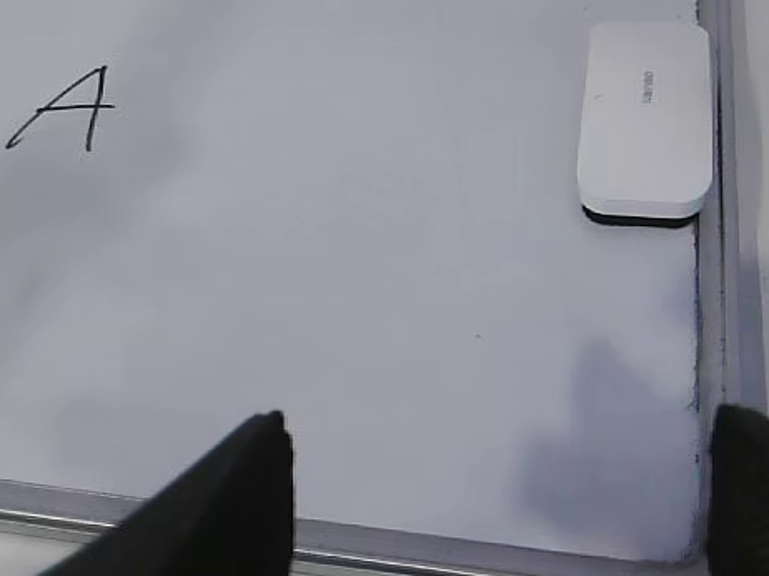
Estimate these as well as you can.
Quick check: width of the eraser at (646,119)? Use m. 0.064 meters
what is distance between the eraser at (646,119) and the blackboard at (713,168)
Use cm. 4.3 centimeters
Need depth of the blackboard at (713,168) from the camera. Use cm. 41.2 centimeters
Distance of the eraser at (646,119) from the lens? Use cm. 40.2 centimeters
